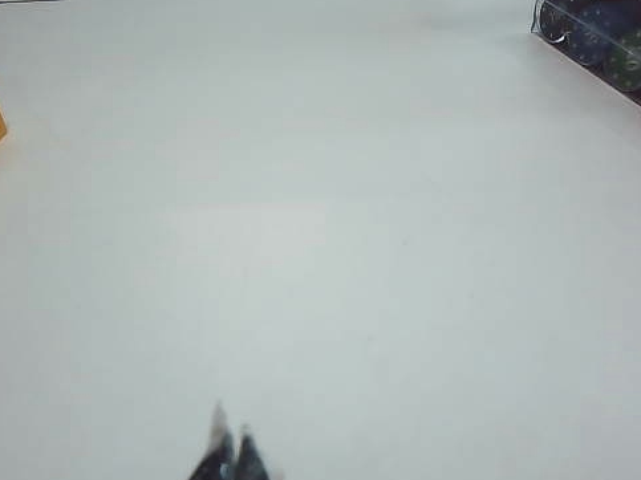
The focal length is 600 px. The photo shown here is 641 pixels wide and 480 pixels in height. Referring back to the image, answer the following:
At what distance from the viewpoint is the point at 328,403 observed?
0.23 meters

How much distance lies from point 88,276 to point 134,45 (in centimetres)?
25.9

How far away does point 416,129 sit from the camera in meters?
0.38

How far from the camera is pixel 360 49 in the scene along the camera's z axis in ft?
1.52

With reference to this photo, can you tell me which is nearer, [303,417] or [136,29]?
[303,417]

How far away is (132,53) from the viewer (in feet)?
1.50

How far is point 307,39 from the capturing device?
478mm

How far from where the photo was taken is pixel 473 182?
1.096ft

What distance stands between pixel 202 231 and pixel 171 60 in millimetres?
205

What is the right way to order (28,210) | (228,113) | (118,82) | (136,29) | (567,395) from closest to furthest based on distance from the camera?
(567,395) → (28,210) → (228,113) → (118,82) → (136,29)

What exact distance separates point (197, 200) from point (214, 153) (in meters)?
0.05

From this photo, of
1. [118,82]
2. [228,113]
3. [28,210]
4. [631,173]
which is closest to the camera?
[28,210]

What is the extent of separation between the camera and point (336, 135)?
0.37 meters

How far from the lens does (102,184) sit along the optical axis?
330mm

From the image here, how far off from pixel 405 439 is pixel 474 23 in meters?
0.39

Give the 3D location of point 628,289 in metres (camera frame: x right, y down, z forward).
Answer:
(0.135, 0.022, 0.276)

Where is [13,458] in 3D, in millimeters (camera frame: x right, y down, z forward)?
(-107, 76, 211)

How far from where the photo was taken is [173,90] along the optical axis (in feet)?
1.35

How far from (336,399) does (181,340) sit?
69mm

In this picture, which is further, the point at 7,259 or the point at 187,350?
the point at 7,259

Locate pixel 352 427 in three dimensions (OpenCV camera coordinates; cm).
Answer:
(1.1, 6.7, 22.2)

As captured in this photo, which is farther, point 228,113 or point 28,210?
point 228,113

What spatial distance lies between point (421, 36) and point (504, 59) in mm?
70
